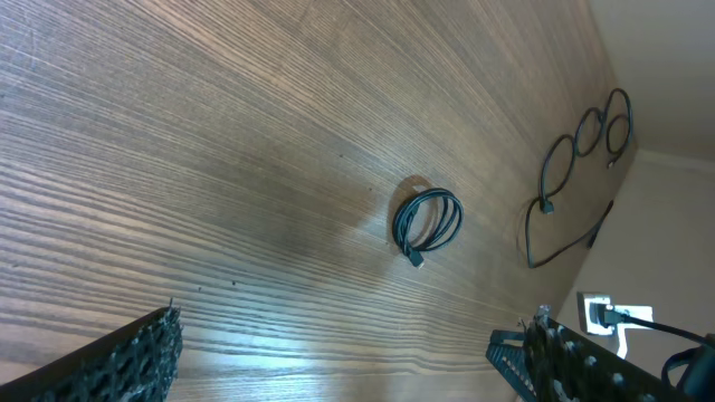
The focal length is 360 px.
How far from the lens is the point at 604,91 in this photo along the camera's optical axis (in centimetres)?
68.8

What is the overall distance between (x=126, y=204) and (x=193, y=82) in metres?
0.102

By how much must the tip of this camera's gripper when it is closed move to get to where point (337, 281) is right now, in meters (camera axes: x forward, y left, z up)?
(0.318, 0.022, -0.057)

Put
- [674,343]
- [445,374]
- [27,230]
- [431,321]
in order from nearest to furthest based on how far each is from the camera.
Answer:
[27,230]
[431,321]
[445,374]
[674,343]

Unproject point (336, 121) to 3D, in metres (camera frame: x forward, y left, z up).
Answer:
(0.347, 0.020, 0.078)

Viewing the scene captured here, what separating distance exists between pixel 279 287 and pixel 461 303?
35.5cm

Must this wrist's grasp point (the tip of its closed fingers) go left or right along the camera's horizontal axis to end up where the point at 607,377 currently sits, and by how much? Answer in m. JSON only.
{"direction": "right", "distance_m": 0.047}

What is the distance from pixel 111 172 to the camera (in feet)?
0.817

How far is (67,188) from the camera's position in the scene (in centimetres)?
23.7

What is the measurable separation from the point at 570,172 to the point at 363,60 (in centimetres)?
55.2

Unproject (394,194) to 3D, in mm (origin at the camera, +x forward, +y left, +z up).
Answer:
(426, -43, 9)

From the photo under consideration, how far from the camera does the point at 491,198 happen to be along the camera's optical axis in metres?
0.555

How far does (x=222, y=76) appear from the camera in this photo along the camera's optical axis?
0.274m

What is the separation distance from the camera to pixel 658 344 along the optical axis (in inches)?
30.95

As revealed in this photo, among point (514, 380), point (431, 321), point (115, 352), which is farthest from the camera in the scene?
point (431, 321)

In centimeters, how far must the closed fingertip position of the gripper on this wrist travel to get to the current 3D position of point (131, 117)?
23.5

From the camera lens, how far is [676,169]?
857 millimetres

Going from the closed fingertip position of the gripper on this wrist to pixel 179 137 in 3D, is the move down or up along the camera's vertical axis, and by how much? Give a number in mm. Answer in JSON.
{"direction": "up", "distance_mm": 82}

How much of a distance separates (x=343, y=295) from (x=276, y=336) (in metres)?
0.088

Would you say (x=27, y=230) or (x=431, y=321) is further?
(x=431, y=321)

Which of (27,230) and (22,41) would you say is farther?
(27,230)

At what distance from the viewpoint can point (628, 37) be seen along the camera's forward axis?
59.5 cm

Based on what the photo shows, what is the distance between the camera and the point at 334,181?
1.202 ft

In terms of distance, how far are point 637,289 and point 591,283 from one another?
9.2cm

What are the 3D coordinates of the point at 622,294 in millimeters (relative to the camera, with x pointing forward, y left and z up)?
(853, -630, -219)

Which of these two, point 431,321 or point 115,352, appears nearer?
point 115,352

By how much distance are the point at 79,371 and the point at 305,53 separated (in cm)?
29.2
